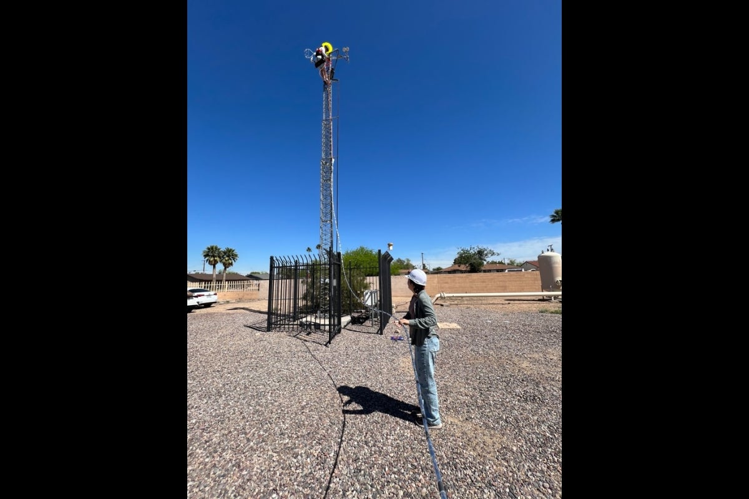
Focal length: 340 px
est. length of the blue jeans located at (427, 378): 0.94 m
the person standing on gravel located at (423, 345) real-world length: 1.80 m
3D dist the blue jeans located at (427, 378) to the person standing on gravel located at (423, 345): 0.37 m
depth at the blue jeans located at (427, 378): 3.76 m
